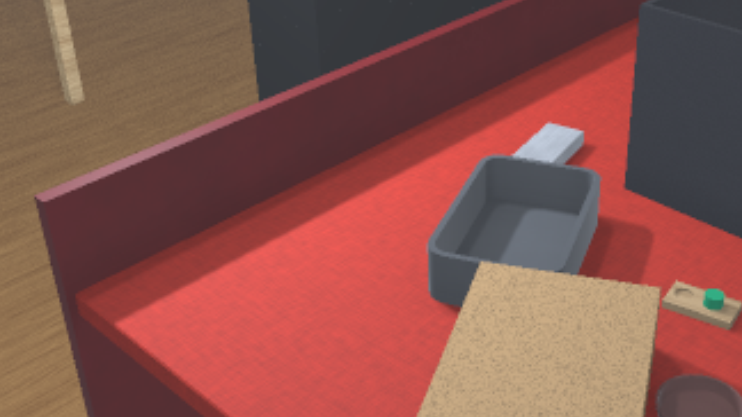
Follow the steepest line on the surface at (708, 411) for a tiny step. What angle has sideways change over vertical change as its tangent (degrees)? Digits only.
90
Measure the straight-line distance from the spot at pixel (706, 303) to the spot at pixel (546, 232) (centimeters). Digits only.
21
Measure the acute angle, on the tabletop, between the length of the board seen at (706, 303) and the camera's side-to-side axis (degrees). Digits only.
36
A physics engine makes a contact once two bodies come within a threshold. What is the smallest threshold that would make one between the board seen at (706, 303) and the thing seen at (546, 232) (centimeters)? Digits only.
10
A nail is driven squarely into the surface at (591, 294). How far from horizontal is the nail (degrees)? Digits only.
90
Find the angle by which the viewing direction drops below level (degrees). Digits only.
32
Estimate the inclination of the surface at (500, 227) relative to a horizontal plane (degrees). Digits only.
0
